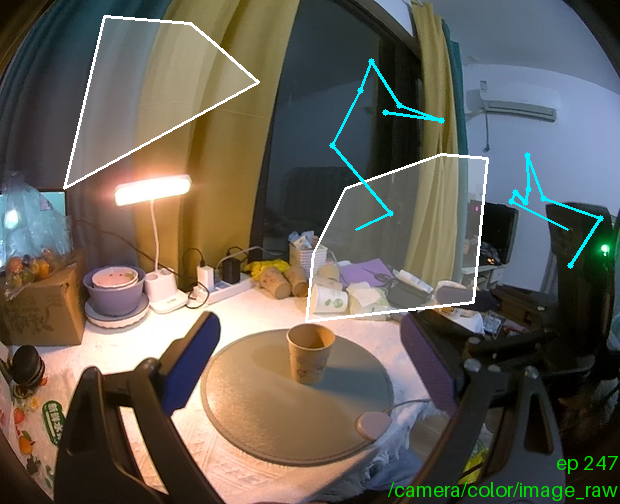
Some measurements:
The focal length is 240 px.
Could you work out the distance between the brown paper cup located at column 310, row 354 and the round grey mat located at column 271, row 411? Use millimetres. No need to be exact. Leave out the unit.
104
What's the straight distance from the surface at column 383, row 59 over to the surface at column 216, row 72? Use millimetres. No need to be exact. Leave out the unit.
1197
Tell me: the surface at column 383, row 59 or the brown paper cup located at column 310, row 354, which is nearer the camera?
brown paper cup located at column 310, row 354
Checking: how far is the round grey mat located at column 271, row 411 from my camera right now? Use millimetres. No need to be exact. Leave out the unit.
278
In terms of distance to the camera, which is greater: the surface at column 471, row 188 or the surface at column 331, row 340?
surface at column 471, row 188
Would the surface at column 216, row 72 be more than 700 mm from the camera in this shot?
no
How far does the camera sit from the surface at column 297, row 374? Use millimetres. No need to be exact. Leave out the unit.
338
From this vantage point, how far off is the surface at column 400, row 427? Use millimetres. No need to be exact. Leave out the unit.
252
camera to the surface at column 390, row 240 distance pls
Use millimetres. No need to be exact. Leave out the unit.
1275
